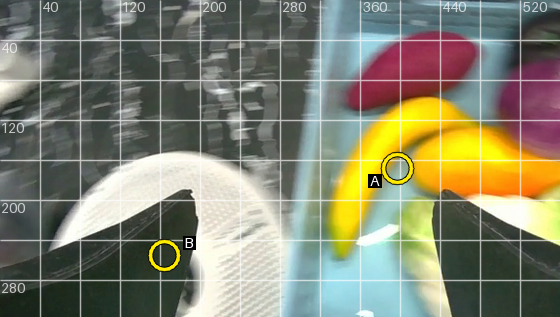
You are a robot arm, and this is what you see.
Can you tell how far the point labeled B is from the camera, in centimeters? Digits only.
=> 12.2
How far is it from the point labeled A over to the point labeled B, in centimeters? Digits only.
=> 26.2
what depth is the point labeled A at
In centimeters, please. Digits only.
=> 34.7
